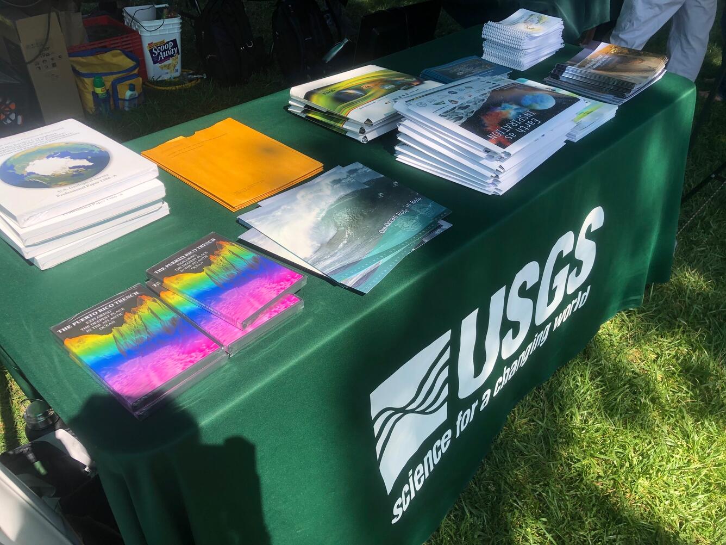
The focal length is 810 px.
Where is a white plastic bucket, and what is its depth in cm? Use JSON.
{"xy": [157, 40], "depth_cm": 311.0}
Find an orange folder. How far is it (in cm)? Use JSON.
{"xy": [233, 162], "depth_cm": 158.7}
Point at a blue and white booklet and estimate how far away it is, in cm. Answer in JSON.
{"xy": [348, 224], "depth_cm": 143.6}
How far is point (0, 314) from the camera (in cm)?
132.5
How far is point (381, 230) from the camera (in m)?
1.430
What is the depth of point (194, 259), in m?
1.361
